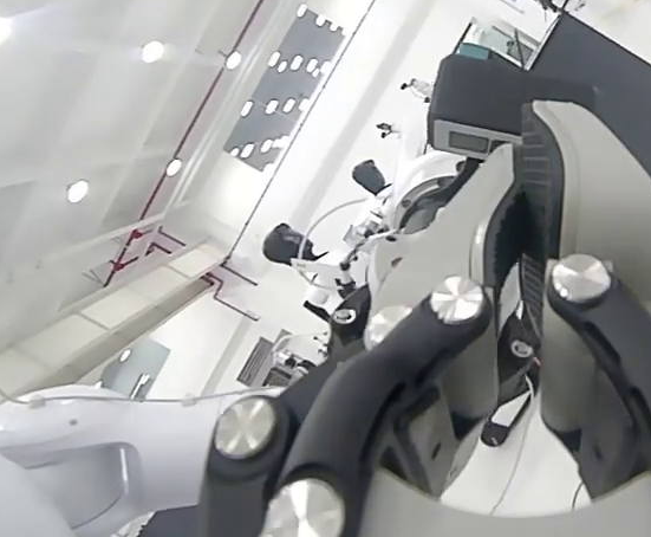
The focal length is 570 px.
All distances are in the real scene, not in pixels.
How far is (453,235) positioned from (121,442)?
1.975 ft

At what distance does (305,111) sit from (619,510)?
6.552 m

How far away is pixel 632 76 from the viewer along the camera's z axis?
5.086ft

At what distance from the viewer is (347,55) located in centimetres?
605.9

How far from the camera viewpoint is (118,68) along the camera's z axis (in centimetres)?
499.5

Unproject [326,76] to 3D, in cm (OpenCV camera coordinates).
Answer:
(3.4, -208.3, 622.9)

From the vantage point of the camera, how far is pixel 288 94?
6.397 meters

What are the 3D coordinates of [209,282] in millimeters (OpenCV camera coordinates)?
(-1145, 121, 6884)

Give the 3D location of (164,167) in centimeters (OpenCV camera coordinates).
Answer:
(-162.7, -108.4, 662.7)

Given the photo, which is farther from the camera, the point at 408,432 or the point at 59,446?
the point at 59,446

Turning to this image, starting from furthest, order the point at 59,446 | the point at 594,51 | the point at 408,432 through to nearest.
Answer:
the point at 594,51 → the point at 59,446 → the point at 408,432

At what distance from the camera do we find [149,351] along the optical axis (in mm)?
6915

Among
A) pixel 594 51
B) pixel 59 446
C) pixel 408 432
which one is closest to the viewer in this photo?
pixel 408 432

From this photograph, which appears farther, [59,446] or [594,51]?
[594,51]

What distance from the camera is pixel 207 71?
20.135 ft

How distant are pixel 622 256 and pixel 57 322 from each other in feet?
22.408

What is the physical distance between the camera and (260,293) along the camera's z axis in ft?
22.065

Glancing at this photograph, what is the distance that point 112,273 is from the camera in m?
6.892

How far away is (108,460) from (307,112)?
6.005 metres

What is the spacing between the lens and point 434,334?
8.4 centimetres

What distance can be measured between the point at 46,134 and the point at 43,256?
1.358 meters

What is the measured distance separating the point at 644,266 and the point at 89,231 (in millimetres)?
6504
